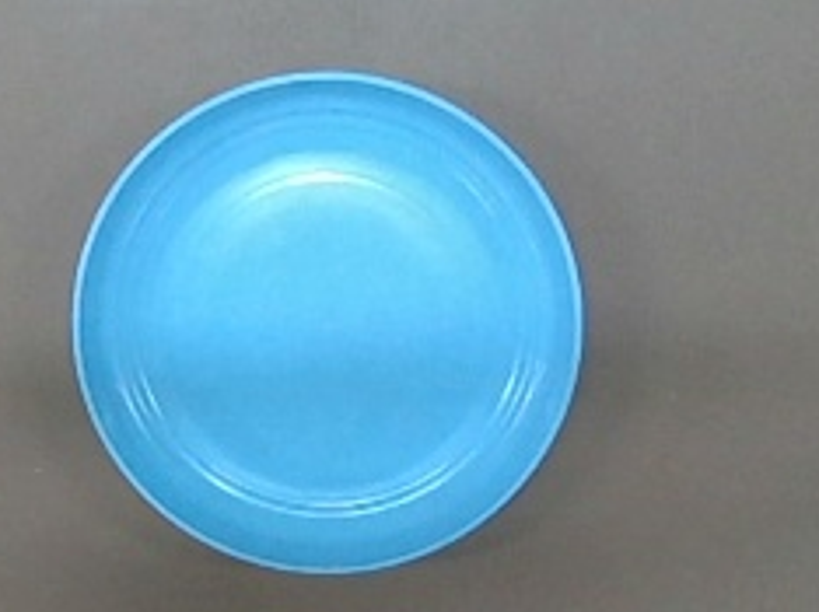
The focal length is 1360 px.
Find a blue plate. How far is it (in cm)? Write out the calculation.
Location: (327, 285)
Edge pixels: (75, 323), (579, 323)
Size in the image = 579 - 75 = 504 px
Physical size ~ 19.6 cm
Depth = focal length * physical size / size in the image = 1360 * 19.6 / 504 = 52.9 cm
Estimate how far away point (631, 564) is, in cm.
56.3
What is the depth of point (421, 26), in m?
0.52
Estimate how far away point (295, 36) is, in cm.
52.5
